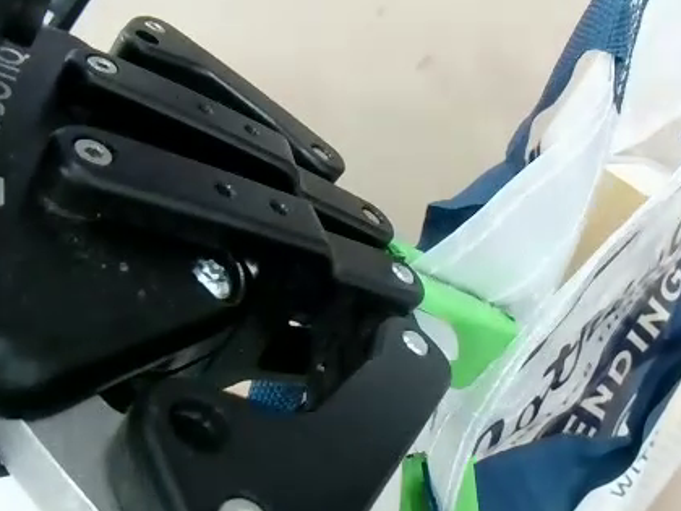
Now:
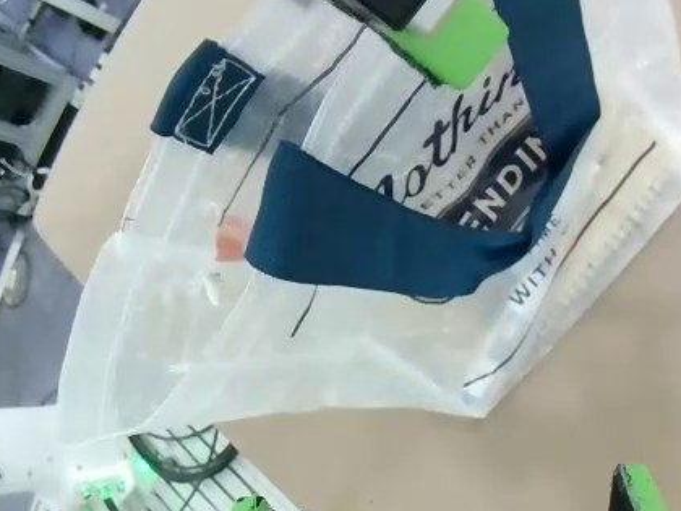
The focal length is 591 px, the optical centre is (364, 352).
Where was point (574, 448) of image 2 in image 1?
out of view
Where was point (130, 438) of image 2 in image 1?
hidden
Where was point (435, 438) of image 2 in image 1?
out of view
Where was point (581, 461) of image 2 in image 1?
out of view
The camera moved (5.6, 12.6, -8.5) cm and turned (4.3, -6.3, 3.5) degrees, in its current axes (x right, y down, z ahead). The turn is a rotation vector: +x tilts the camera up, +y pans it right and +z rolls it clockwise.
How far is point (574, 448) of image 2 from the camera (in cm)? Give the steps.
In image 1: out of view, so can't triangulate
Estimated depth ~ 39.2 cm
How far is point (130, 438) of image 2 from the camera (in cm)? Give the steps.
In image 1: hidden, so can't triangulate
Estimated depth ~ 72.7 cm
